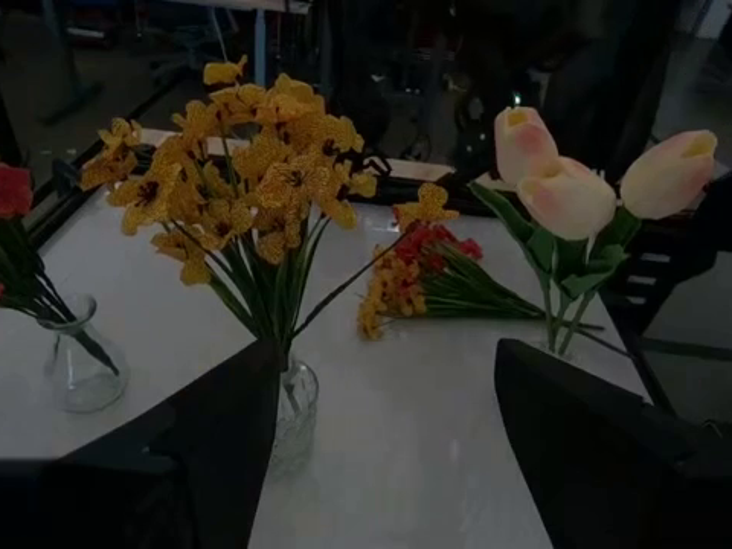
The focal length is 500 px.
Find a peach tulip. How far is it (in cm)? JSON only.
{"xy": [668, 176], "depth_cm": 22.0}
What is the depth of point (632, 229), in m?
0.268
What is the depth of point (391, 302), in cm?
57.1
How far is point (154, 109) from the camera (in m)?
3.174
